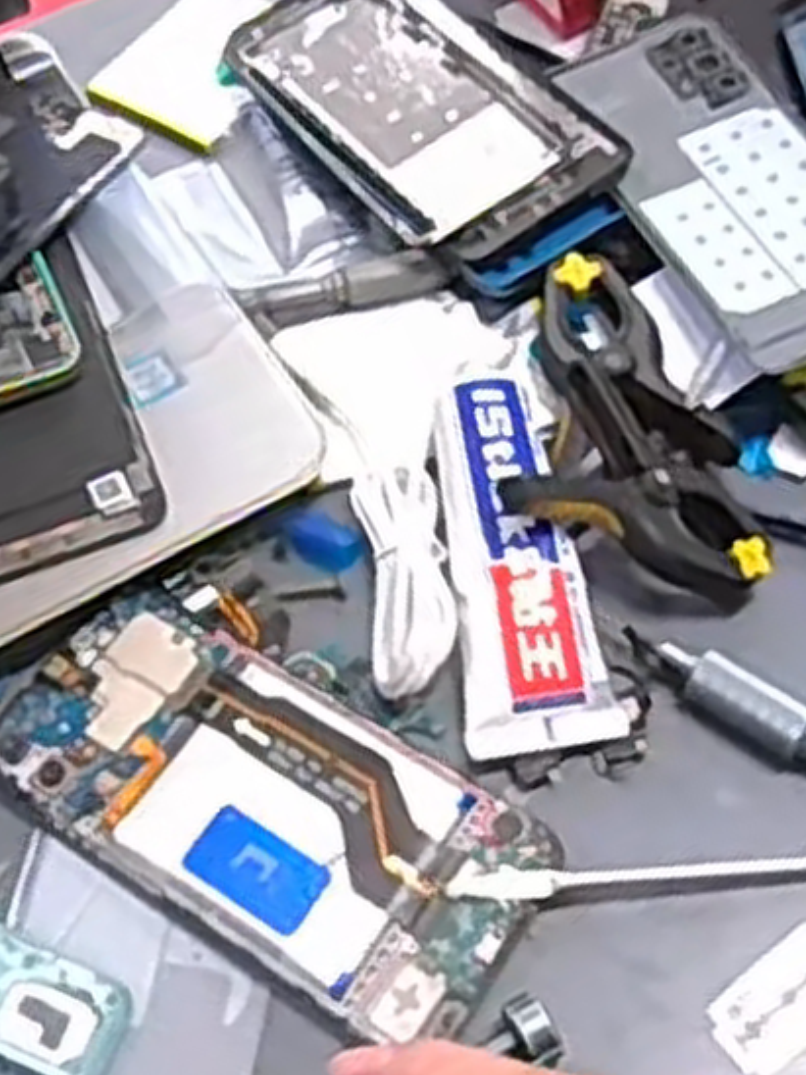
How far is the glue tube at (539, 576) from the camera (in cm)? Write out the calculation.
Opposite edges: (497, 375), (552, 756)
True size ≈ 11.2 cm
Size in pixels = sqrt((552 - 497)^2 + (756 - 375)^2) = 385 px
Focal length ≈ 1570 px
Depth = focal length * true size / size in pixels = 1570 * 11.2 / 385 = 45.7 cm
